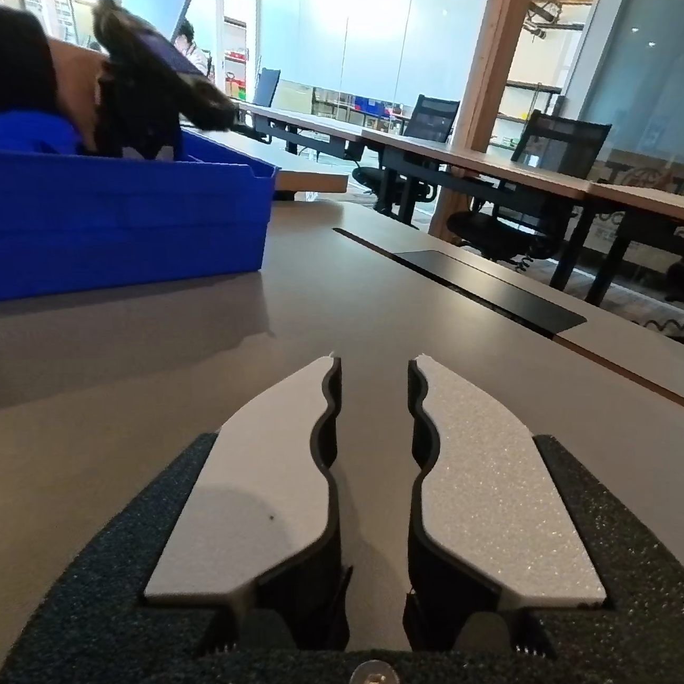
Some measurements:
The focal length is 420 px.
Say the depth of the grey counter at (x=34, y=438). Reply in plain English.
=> The depth of the grey counter at (x=34, y=438) is 0.2 metres.
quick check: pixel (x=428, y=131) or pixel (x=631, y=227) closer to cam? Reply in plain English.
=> Of pixel (x=428, y=131) and pixel (x=631, y=227), the one in front from the camera's view is pixel (x=631, y=227).
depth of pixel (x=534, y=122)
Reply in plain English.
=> From the lens, pixel (x=534, y=122) is about 2.4 metres away.
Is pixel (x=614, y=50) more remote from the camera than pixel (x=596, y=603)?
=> Yes.
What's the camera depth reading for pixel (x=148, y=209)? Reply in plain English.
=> Pixel (x=148, y=209) sits 0.4 metres from the camera.
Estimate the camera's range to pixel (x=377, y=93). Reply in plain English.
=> The range from the camera to pixel (x=377, y=93) is 5.0 metres.
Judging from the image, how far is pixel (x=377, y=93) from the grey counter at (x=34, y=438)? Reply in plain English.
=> The distance separating pixel (x=377, y=93) and the grey counter at (x=34, y=438) is roughly 5.5 metres.
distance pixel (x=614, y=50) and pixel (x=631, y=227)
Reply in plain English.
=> From pixel (x=614, y=50) to pixel (x=631, y=227) it is 2.6 metres.
